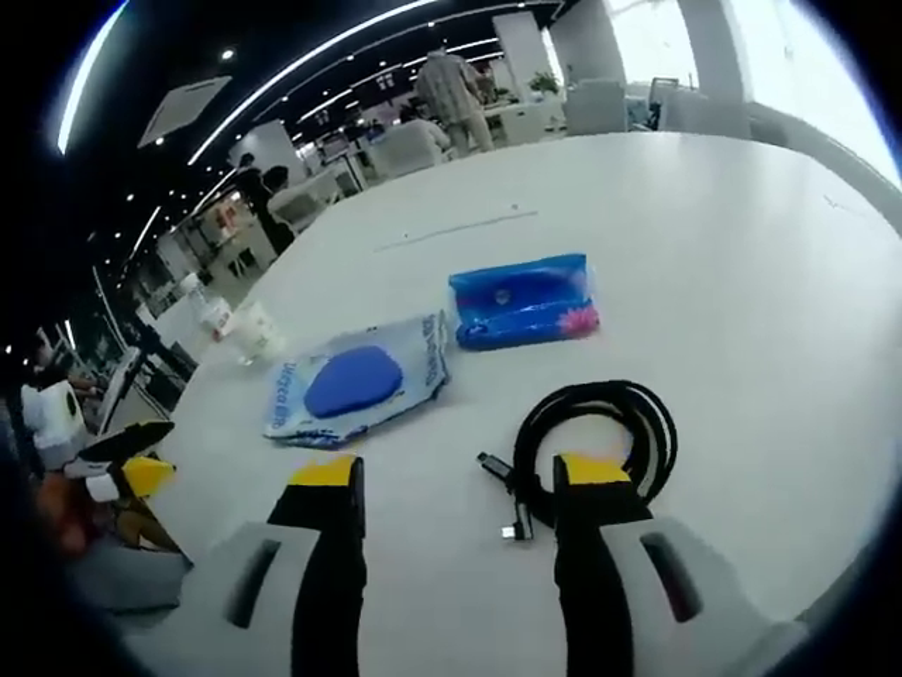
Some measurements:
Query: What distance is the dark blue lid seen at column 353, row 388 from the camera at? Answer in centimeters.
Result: Close to 26.7 centimeters.
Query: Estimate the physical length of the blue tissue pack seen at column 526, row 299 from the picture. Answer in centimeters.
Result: It measures roughly 12.5 centimeters.
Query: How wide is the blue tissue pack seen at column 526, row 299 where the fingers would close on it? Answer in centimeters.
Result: Maybe 7.3 centimeters.
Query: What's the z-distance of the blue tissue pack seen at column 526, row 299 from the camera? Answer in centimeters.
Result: The blue tissue pack seen at column 526, row 299 sits about 25.9 centimeters away.
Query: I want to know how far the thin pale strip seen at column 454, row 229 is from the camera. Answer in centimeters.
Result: The camera is 46.9 centimeters from the thin pale strip seen at column 454, row 229.
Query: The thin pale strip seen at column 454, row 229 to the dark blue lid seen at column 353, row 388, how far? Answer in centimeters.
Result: The distance is about 31.6 centimeters.
